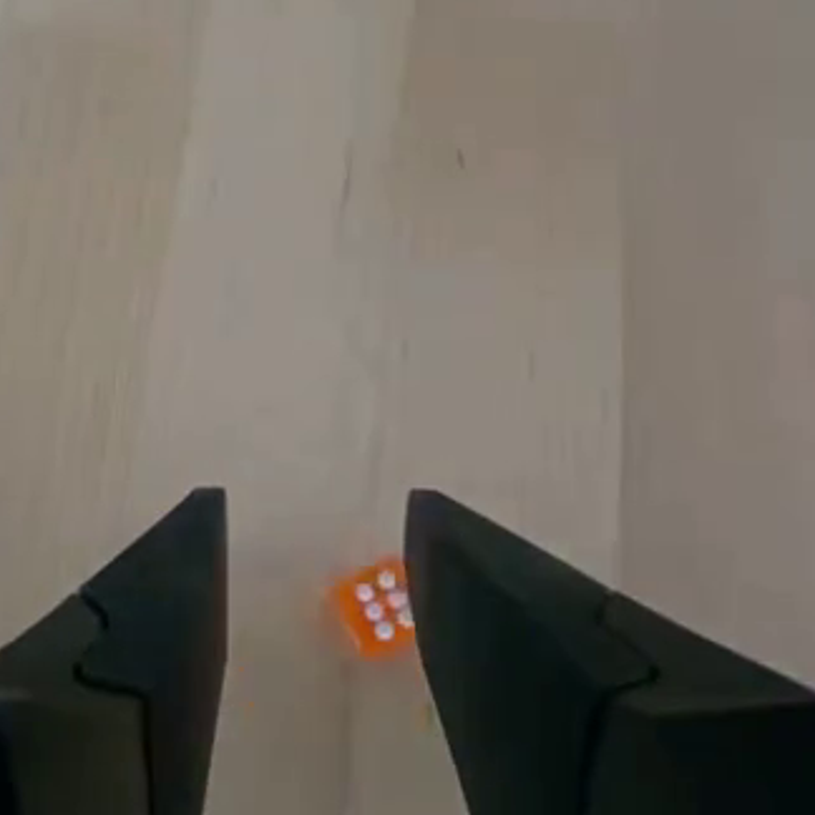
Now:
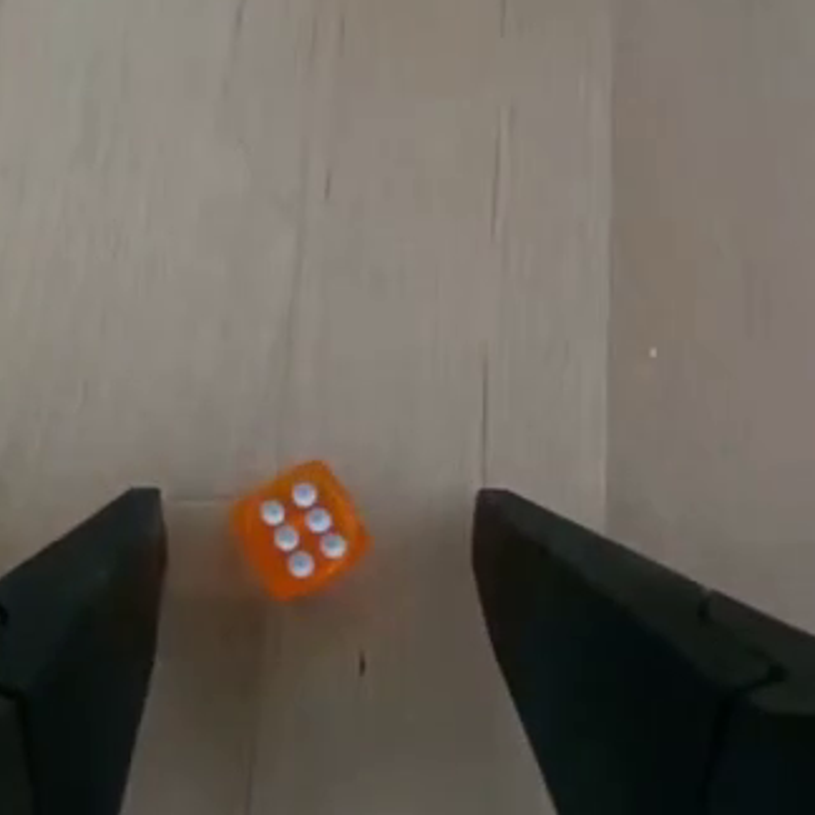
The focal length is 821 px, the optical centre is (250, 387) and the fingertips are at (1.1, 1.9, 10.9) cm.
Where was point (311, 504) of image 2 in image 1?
[392, 586]
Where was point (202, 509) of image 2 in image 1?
[311, 588]
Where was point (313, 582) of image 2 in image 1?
[392, 645]
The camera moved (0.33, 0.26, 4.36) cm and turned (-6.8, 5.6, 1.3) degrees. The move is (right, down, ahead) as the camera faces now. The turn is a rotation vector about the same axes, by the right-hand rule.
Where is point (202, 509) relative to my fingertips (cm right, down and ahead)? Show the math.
In image 1: (311, 588)
Lens distortion: small
With the camera's turn undone = (311, 588) rotated by (6.8, -5.6, -1.3) degrees = (233, 486)
Shift in x = 233 - 202 = 31 px
Pixels from centre = 233 - 250 = -17 px
Depth = (focal length * move right - pixels from centre * move ahead) / shift = (821 * 0.33 - (-17) * 4.36) / 31 = (270.93 - (-74.12)) / 31 = 345.05 / 31 = 11.1 cm
Right of the camera = (x - centre x) * depth / focal length = (202 - 250) * 11.1 / 821 = -0.6 cm
Down from the camera = (y - centre y) * depth / focal length = (509 - 387) * 11.1 / 821 = 1.6 cm
From the fingertips = (right, down, depth) - fingertips = (-0.6, 1.6, 11.1) - (1.1, 1.9, 10.9) = (-1.7, -0.3, 0.2) cm
Between the fingers? yes
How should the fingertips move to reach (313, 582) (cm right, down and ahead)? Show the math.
In image 1: (392, 645)
Lens distortion: small
With the camera's turn undone = (392, 645) rotated by (6.8, -5.6, -1.3) degrees = (312, 537)
Shift in y = 537 - 582 = -45 px
Pixels from centre = 537 - 387 = 150 px
Depth = (focal length * move down - pixels from centre * move ahead) / shift = (821 * 0.26 - 150 * 4.36) / (-45) = (213.46 - 654) / (-45) = -440.54 / (-45) = 9.8 cm
Right of the camera = (x - centre x) * depth / focal length = (313 - 250) * 9.8 / 821 = 0.8 cm
Down from the camera = (y - centre y) * depth / focal length = (582 - 387) * 9.8 / 821 = 2.3 cm
From the fingertips = (right, down, depth) - fingertips = (0.8, 2.3, 9.8) - (1.1, 1.9, 10.9) = (-0.3, 0.4, -1.1) cm
Between the fingers? yes
